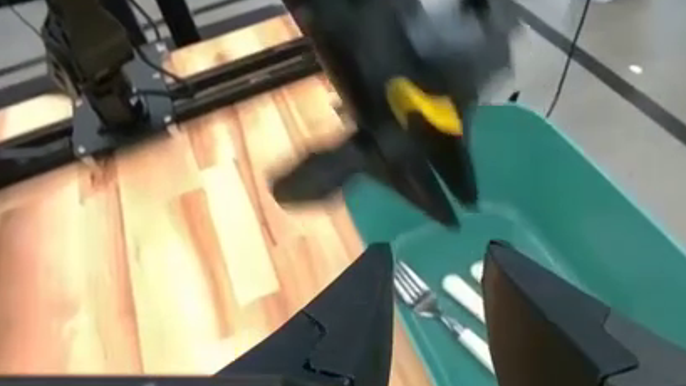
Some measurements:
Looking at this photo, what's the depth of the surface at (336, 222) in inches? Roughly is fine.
23

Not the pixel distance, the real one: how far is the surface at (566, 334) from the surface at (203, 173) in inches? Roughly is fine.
25

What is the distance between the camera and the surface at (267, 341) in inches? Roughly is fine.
3

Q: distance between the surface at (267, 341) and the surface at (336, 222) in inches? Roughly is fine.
20

